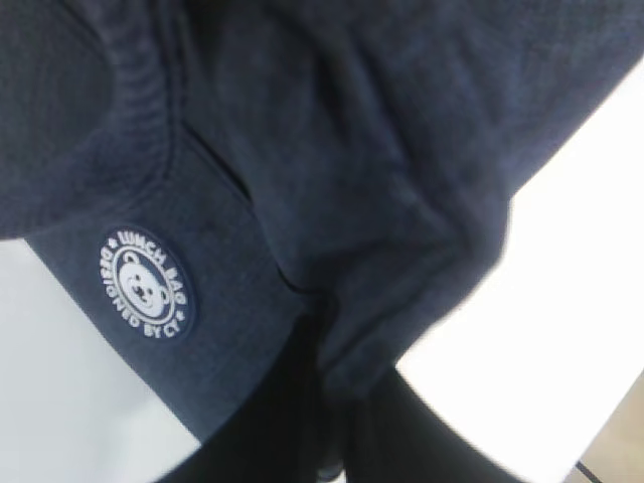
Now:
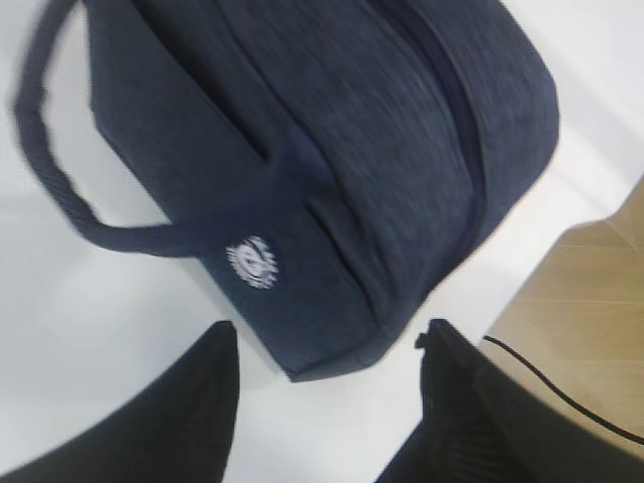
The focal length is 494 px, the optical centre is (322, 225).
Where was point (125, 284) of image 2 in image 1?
out of view
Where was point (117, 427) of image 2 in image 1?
on the gripper
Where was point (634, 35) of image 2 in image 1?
out of view
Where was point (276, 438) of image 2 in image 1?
out of view
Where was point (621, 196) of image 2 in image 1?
out of view
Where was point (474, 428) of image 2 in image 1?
on the gripper
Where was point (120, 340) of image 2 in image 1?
out of view
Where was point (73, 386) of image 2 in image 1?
out of view
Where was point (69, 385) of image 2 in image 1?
out of view
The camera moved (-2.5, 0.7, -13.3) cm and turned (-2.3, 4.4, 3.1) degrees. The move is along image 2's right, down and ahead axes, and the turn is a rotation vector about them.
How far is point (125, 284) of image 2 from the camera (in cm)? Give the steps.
Match in image 1: out of view, so can't triangulate
Depth ≈ 31.1 cm
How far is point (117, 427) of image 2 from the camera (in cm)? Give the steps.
Match in image 1: it moves with the camera, so can't triangulate
Depth ≈ 7.5 cm
